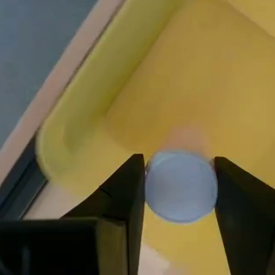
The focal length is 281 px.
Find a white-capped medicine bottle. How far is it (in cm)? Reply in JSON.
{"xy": [180, 187], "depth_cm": 9.3}
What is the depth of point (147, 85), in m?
0.169
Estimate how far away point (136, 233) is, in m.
0.066
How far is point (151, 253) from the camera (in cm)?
18.5
